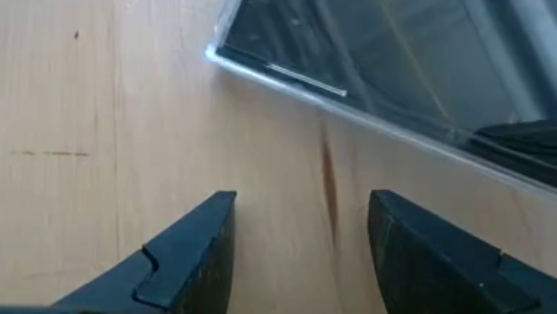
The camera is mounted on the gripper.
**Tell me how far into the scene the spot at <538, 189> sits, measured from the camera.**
114 millimeters

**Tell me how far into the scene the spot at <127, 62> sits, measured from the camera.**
121 millimeters

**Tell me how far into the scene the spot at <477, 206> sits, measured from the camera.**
112 millimeters

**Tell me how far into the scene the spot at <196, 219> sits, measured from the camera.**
87 millimeters

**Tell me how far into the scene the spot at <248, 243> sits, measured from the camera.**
106 millimeters

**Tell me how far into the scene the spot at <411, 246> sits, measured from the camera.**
83 millimeters

